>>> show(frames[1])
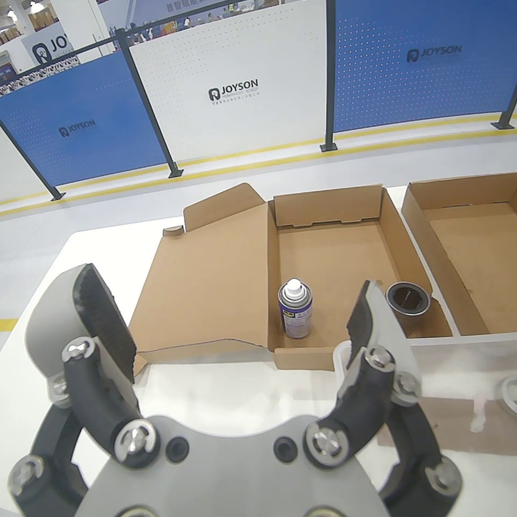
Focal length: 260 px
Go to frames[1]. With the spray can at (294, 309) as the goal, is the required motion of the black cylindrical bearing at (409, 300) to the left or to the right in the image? left
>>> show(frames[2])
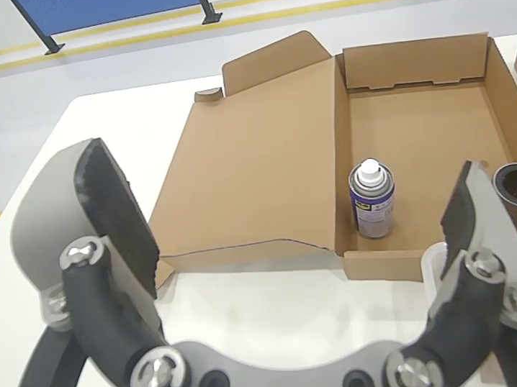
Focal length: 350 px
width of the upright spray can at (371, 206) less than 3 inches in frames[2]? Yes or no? yes
